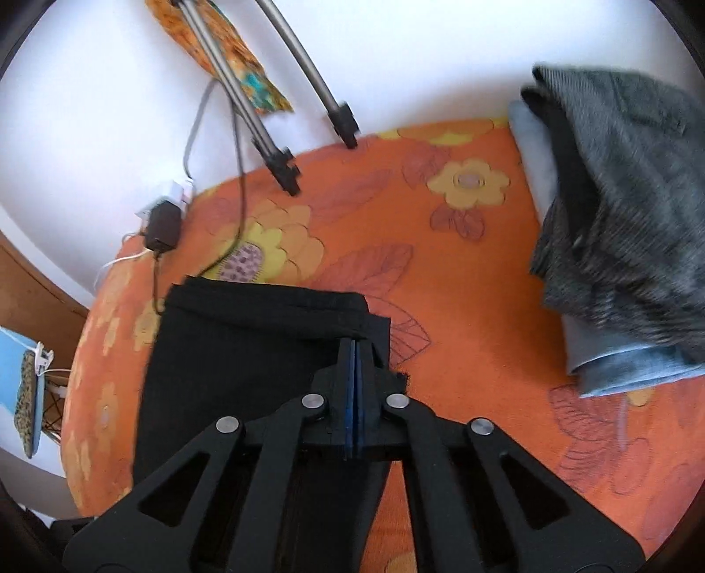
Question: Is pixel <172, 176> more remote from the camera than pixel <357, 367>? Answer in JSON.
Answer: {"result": true}

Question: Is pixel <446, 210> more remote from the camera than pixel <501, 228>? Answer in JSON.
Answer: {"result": true}

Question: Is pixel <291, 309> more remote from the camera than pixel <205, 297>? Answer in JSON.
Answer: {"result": false}

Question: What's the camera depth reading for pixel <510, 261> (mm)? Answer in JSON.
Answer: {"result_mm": 149}

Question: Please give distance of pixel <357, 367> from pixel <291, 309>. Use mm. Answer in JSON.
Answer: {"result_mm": 61}

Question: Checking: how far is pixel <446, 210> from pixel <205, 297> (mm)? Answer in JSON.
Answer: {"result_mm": 180}

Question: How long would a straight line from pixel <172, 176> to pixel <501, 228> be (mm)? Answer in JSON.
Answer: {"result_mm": 479}

